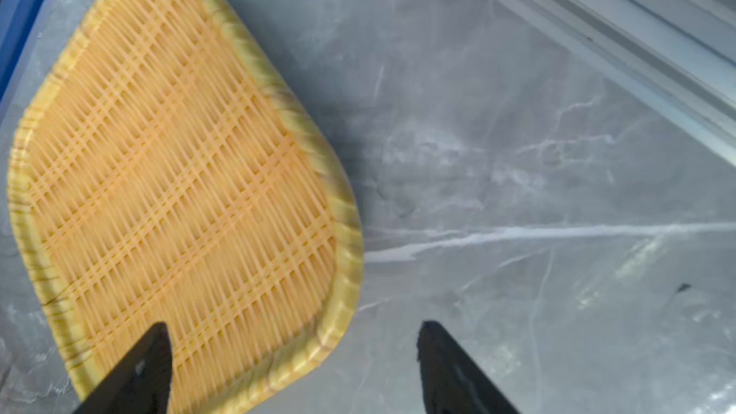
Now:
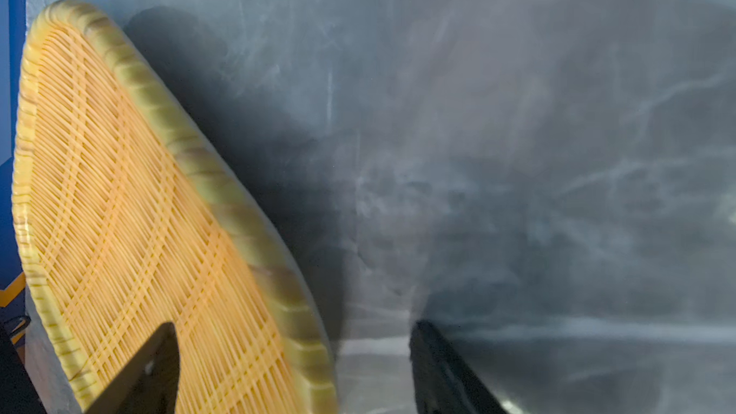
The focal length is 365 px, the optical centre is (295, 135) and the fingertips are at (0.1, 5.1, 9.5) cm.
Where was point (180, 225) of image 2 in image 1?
[226, 160]
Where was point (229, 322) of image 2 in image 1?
[259, 237]
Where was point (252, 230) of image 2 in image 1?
[324, 153]
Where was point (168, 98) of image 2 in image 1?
[262, 54]
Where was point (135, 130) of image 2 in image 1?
[204, 77]
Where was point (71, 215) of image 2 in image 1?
[85, 147]
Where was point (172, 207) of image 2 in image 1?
[223, 144]
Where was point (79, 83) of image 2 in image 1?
[151, 30]
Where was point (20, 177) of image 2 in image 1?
[39, 101]
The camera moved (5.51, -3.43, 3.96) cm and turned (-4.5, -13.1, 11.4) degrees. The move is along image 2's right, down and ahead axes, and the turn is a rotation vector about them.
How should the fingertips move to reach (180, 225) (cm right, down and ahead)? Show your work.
Match in image 1: (226, 160)
Lens distortion: small
With the camera's turn undone = (226, 160) rotated by (4.5, 13.1, -11.4) degrees = (313, 136)
Disparity in x = 313 - 180 = 133 px
Pixels from centre = 313 - 295 = 18 px
Depth = (focal length × move right - pixels from centre × move ahead) / disparity = (365 × 5.51 - 18 × 3.96) / 133 = (2011.15 - 71.28) / 133 = 1939.87 / 133 = 14.6 cm
Right of the camera ≈ -4.6 cm
Down from the camera ≈ 3.4 cm
Offset = (right, down, depth) - fingertips = (-4.6, 3.4, 14.6) - (0.1, 5.1, 9.5) = (-4.7, -1.7, 5.1) cm
Between the fingers? no
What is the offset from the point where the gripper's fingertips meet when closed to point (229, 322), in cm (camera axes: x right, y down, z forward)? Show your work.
Match in image 1: (259, 237)
Lens distortion: small
With the camera's turn undone = (259, 237) rotated by (4.5, 13.1, -11.4) degrees = (360, 204)
Disparity in x = 360 - 229 = 131 px
Pixels from centre = 360 - 295 = 65 px
Depth = (focal length × move right - pixels from centre × move ahead) / disparity = (365 × 5.51 - 65 × 3.96) / 131 = (2011.15 - 257.4) / 131 = 1753.75 / 131 = 13.4 cm
Right of the camera ≈ -2.4 cm
Down from the camera ≈ 6.4 cm
Offset = (right, down, depth) - fingertips = (-2.4, 6.4, 13.4) - (0.1, 5.1, 9.5) = (-2.5, 1.3, 3.9) cm
Between the fingers? no
